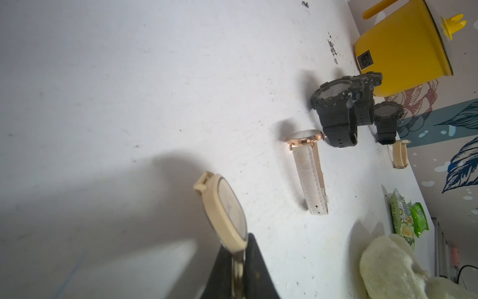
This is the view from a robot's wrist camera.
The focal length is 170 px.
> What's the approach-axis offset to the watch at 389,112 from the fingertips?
24.3 cm
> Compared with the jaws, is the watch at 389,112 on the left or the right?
right
